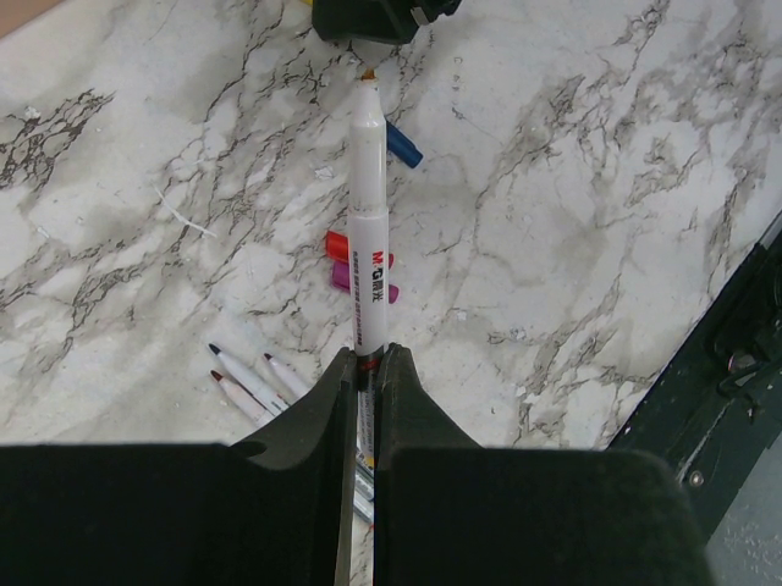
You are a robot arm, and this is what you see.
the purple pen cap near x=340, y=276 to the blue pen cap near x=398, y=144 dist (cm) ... 8.8
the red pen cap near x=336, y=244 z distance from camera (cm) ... 27.3
